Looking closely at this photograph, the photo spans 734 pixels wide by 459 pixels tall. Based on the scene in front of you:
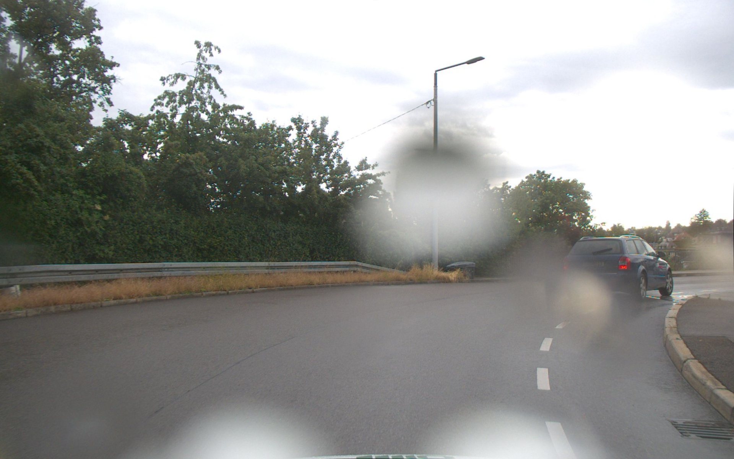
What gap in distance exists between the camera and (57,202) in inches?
584

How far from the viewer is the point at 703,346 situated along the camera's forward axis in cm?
714

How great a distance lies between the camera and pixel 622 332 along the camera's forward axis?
930 centimetres

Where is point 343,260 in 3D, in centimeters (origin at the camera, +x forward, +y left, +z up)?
(2382, 114, -128)

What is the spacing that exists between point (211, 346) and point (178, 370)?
1.45 meters

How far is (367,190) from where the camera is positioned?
2456 cm

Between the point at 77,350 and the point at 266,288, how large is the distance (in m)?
9.58

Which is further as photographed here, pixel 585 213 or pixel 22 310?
pixel 585 213

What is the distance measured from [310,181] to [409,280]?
582 cm

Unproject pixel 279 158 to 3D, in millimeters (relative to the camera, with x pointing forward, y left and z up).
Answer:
(21125, 3193, 2193)

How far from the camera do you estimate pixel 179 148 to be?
2030 cm

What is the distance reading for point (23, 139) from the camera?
1380 cm

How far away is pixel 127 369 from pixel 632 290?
10976mm

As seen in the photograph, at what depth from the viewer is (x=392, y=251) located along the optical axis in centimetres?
2724

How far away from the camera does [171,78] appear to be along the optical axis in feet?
65.9

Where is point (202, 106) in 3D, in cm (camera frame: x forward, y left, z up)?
(2139, 593, 395)

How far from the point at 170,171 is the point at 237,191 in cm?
419

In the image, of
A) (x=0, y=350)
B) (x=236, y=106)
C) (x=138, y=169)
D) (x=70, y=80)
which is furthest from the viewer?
(x=236, y=106)

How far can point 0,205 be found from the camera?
13.7 m

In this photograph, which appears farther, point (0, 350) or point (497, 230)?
point (497, 230)

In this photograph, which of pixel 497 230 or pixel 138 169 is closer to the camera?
pixel 138 169

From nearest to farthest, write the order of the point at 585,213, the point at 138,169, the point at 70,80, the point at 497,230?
the point at 138,169
the point at 70,80
the point at 497,230
the point at 585,213

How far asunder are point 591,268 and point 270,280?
8621 millimetres
